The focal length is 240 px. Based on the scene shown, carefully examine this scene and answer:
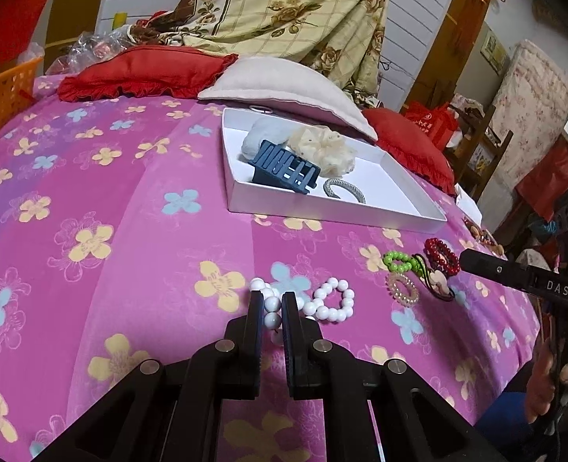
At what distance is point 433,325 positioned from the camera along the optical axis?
0.199 meters

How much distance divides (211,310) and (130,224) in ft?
0.317

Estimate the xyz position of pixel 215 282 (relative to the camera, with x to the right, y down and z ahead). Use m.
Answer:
(-0.047, 0.035, 0.160)

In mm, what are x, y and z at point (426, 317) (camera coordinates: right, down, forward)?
(146, 85, 204)

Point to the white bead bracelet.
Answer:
(333,300)

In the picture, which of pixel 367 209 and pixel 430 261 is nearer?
pixel 367 209

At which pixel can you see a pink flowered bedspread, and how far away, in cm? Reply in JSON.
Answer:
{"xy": [116, 205], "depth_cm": 17.3}

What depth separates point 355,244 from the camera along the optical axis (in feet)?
0.804

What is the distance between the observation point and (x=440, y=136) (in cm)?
106.4

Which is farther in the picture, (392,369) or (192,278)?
(192,278)

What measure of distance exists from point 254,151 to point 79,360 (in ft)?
0.840

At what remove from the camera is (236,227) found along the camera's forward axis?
8.04 inches

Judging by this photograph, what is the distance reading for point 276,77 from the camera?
17.60 inches

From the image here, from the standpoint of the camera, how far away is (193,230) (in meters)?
0.185

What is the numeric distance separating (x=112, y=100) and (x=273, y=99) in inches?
12.65

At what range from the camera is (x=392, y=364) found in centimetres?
6.4

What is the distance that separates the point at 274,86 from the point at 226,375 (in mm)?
513

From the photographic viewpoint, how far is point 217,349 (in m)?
0.074

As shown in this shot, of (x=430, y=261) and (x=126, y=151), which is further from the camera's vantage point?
(x=430, y=261)
